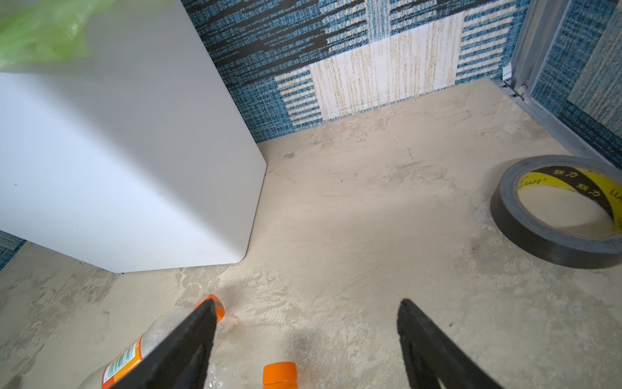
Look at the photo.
how about the point at (537, 336), is it farther than 90 mm from the camera Yep
Estimate how far from the lens the point at (290, 323) is. Answer in a sentence. The depth is 246 mm.
what is distance of the point at (107, 38) to the camera
Tell me briefly. Close to 164 mm.
